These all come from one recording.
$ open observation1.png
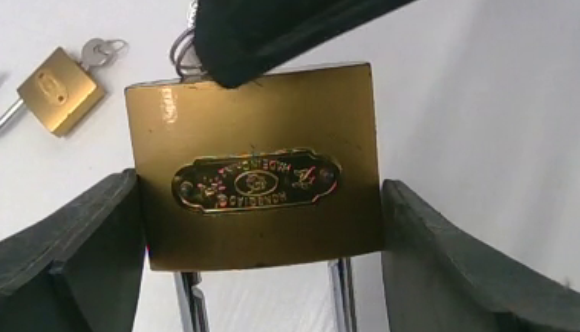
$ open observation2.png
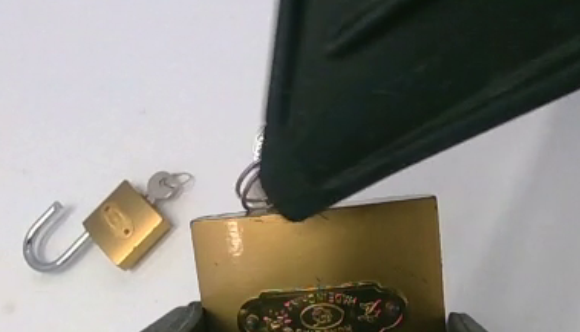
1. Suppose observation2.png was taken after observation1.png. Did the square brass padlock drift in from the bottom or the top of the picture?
The top
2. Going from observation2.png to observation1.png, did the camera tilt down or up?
Down
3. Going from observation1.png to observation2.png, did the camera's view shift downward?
No
